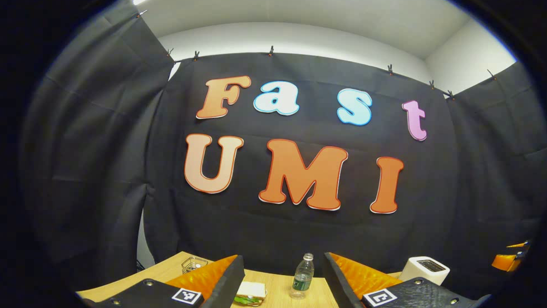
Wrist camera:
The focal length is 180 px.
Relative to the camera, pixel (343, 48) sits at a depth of 96.8 centimeters.
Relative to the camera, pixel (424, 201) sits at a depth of 62.3 centimeters.
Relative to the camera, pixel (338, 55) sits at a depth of 95.0 centimeters.
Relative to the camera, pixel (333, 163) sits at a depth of 73.6 centimeters.
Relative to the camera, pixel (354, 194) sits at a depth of 69.7 centimeters.
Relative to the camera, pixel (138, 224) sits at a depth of 69.0 centimeters.
